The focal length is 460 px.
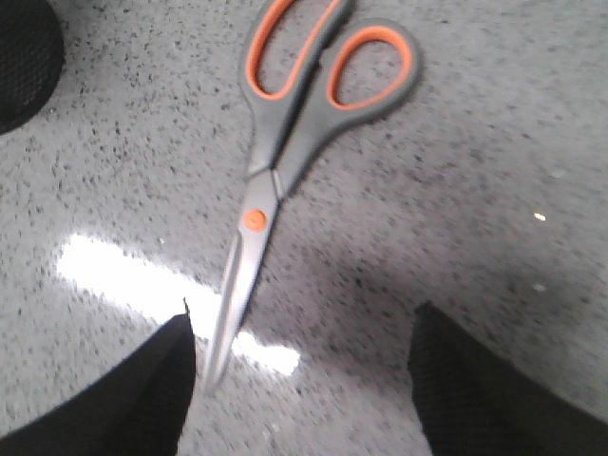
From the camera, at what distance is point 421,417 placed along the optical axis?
0.361ft

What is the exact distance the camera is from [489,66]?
0.731 ft

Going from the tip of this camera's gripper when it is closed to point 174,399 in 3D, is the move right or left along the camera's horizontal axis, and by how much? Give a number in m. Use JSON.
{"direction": "left", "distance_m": 0.027}

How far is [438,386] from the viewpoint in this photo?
97 millimetres

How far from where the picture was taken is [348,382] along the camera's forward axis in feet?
0.698

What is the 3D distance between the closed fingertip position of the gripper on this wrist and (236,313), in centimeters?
10.1

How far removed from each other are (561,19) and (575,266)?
118mm

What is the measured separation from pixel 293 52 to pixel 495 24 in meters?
0.098

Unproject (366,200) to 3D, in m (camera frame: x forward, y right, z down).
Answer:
(0.219, 0.028, -0.008)

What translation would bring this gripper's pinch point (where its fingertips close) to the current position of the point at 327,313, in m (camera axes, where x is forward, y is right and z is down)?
(0.098, 0.008, 0.012)

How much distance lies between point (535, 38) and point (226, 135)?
154 millimetres

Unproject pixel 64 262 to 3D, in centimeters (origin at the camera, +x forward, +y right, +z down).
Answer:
(22.0, -11.4, 2.1)

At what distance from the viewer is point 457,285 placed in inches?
8.45

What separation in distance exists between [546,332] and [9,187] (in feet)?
0.848

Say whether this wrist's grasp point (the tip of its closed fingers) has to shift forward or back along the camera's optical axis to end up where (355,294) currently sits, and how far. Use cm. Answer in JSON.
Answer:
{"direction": "forward", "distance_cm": 9.9}

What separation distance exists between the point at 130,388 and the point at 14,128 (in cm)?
19.6

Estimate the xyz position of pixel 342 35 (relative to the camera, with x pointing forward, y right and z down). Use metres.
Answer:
(0.212, 0.016, -0.083)

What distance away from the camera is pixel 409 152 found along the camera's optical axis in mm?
220

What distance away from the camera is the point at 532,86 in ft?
0.727

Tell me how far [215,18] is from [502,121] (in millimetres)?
146

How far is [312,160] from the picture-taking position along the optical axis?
0.218m

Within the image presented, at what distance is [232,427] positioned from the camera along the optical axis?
0.213 meters
